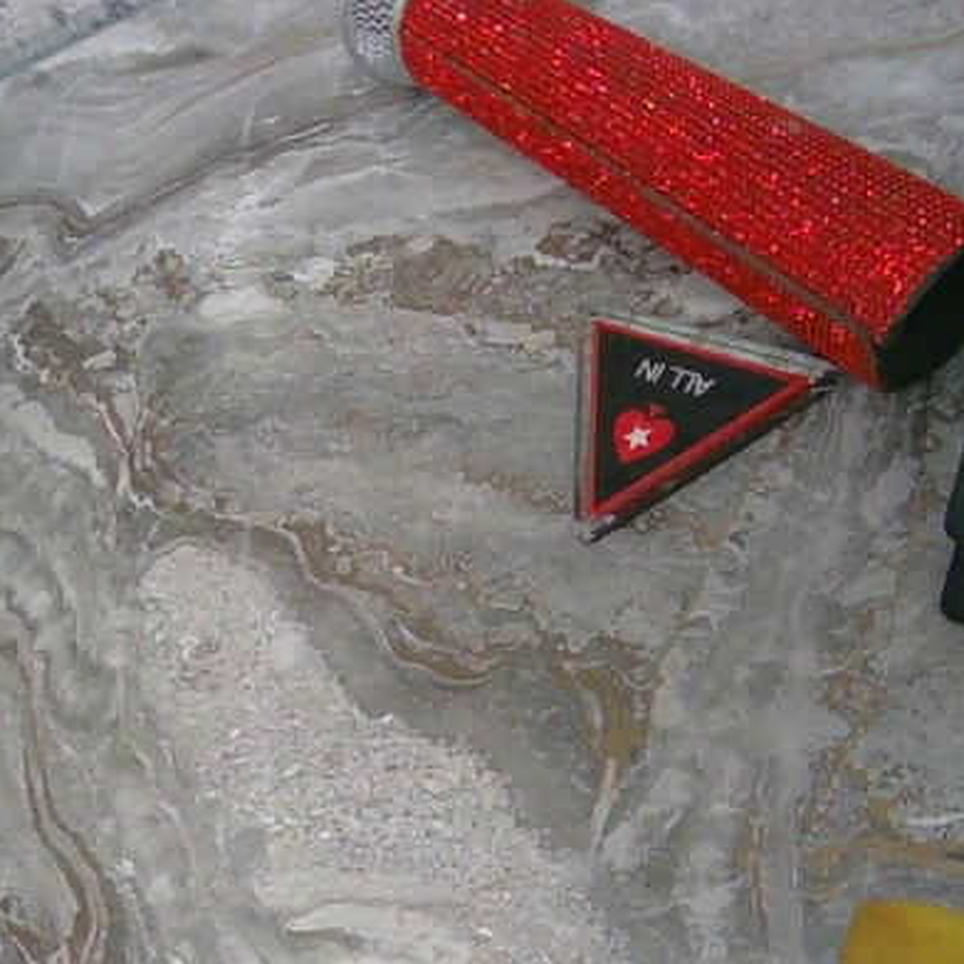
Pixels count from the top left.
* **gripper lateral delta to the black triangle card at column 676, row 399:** right by 0.077m
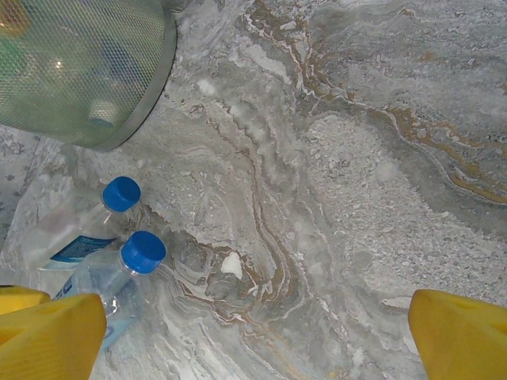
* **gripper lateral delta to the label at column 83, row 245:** left by 0.171m
